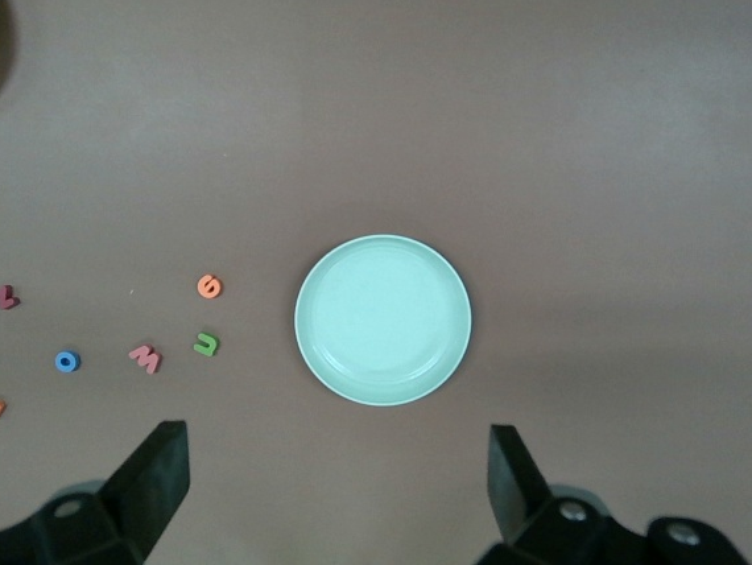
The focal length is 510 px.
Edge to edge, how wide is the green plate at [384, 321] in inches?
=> 7.9
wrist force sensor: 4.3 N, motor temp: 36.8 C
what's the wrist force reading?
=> 4.3 N
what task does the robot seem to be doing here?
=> It may be about to pick up the small colored letters and put them on the plate, though nothing is being held yet.
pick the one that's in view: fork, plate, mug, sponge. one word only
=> Plate
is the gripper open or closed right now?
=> It's open, with the two fingers spread wide apart.
